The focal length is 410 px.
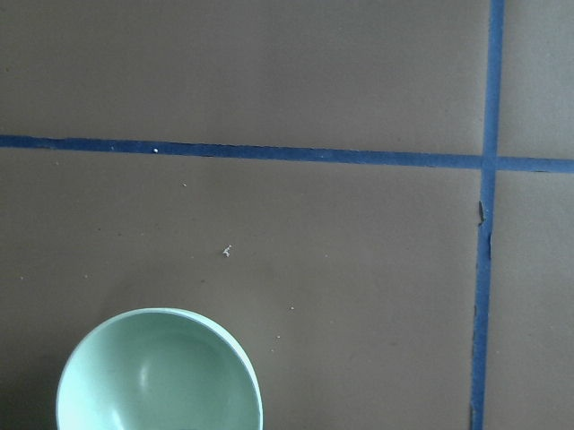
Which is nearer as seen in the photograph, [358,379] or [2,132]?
[358,379]

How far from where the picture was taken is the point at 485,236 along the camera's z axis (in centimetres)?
30.3

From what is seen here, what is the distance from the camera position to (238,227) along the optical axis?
31.6 centimetres

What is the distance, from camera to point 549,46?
0.299 meters

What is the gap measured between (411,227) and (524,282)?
0.090 meters

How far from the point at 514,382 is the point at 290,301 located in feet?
0.569

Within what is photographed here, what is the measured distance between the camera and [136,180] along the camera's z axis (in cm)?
32.3

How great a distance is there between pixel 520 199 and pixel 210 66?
25.1 centimetres

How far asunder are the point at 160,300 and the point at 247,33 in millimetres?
216

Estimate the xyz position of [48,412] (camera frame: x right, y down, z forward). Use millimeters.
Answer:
(-190, 158, 328)

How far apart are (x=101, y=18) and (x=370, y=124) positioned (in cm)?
22.6

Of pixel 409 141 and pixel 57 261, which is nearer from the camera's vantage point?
pixel 409 141

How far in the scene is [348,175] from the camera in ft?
1.017

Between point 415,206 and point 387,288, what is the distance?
0.212 feet

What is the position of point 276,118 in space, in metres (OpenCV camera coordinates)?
(-0.009, -0.072, 0.314)

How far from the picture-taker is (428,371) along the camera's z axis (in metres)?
0.306

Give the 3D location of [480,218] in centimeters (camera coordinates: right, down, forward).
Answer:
(14.0, 0.3, 30.3)

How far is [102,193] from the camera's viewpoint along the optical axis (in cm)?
32.5

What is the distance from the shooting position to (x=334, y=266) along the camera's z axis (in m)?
0.311

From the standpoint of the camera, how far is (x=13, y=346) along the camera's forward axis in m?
0.331
